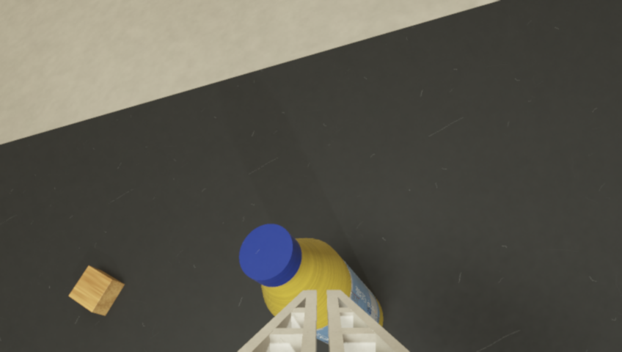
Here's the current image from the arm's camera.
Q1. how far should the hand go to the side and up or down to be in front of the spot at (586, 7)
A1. Right: 273mm, then up: 188mm.

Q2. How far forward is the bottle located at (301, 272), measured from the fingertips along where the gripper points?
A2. 71mm.

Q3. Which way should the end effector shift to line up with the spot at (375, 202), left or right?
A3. Right.

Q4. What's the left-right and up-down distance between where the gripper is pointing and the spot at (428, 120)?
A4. Right: 111mm, then up: 73mm.

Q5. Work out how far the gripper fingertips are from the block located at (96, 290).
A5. 377mm.

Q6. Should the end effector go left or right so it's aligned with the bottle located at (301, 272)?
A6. Left.

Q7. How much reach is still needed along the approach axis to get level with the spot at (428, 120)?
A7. 282mm.

